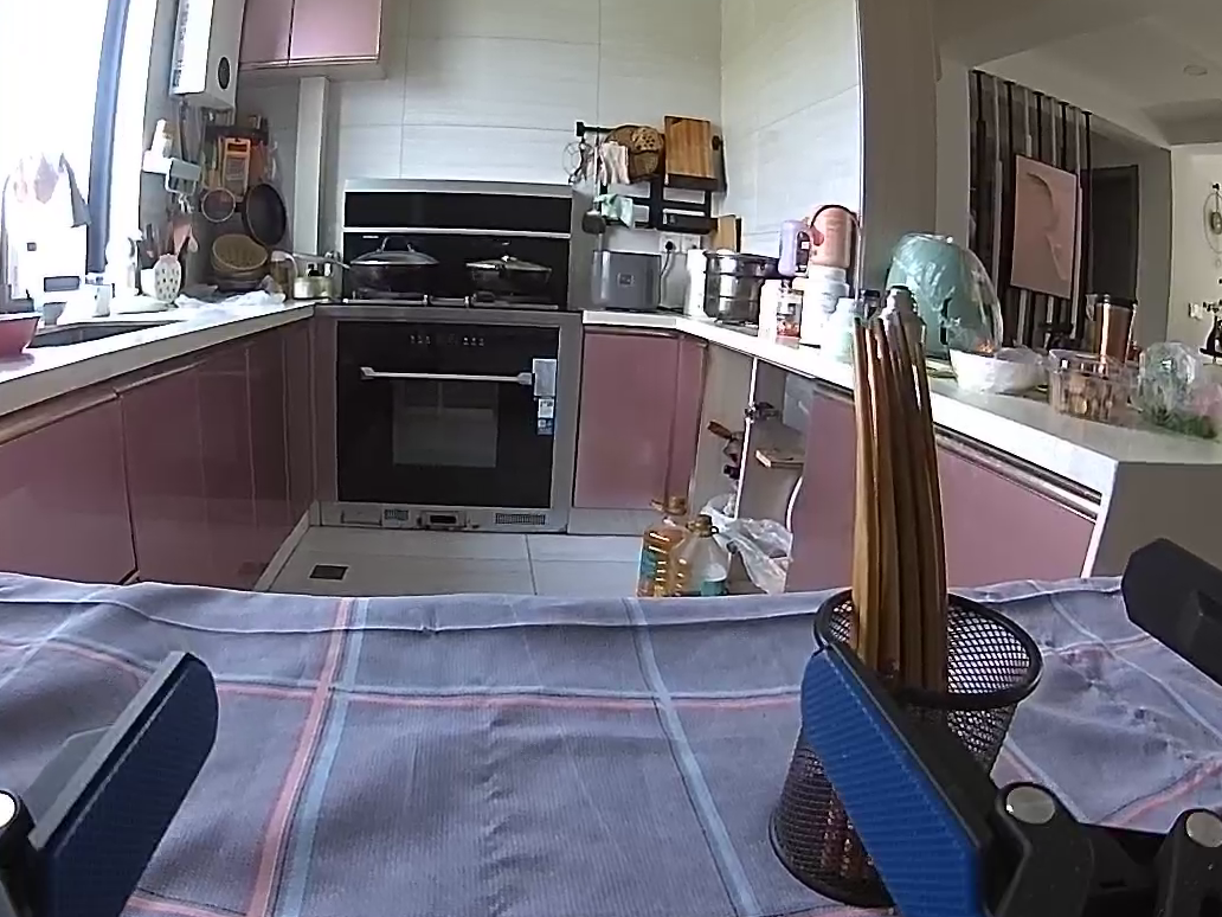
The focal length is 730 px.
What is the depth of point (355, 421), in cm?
248.5
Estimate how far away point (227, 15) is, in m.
2.22
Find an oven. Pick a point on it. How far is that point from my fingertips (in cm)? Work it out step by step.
Where the fingertips would meet: at (507, 638), depth ≈ 13.1 cm
Oven: at (445, 411), depth ≈ 249.5 cm
Ahead = object depth − fingertip depth = 249.5 − 13.1 = 236.4 cm
Right of the fingertips ≈ -21.5 cm
Down from the fingertips ≈ -15.9 cm
Distance = √(ahead² + right² + down²) = √(236.4² + (-21.5)² + (-15.9)²) = 237.9 cm
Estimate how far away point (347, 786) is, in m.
0.28
